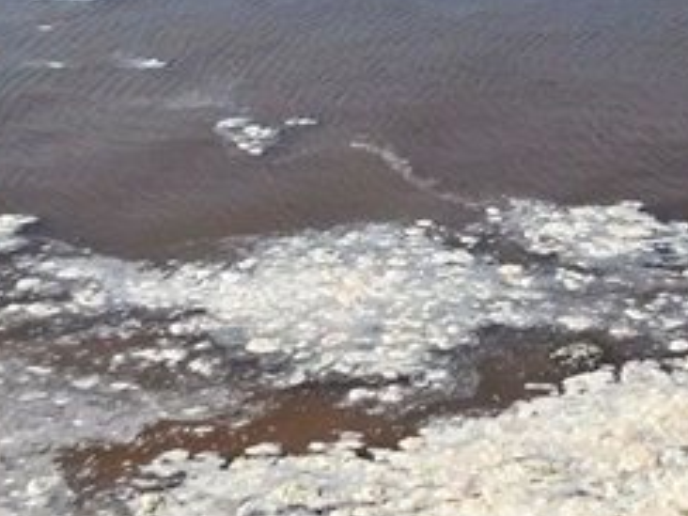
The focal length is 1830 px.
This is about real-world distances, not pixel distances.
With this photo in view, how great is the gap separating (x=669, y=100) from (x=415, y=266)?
10.8 ft

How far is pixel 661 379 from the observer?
8191 mm

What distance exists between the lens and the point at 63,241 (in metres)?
10.6

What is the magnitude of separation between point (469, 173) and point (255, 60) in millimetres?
3196

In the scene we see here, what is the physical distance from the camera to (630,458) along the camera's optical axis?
296 inches

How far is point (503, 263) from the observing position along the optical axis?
967 cm

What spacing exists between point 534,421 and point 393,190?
3226 millimetres

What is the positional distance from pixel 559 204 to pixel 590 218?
0.31 m

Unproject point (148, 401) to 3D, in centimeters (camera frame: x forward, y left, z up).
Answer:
(850, 88, -65)

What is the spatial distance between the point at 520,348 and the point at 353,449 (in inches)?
46.8

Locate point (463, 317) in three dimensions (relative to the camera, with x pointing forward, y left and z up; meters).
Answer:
(9.06, -0.59, -0.29)

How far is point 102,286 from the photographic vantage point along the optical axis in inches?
389

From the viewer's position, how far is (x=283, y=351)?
8880 mm

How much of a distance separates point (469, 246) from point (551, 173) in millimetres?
1286

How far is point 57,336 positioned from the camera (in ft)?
30.4

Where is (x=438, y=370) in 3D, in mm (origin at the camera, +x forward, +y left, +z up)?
(8524, -441, -523)

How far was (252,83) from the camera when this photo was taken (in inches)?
521

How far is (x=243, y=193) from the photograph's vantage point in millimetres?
11036
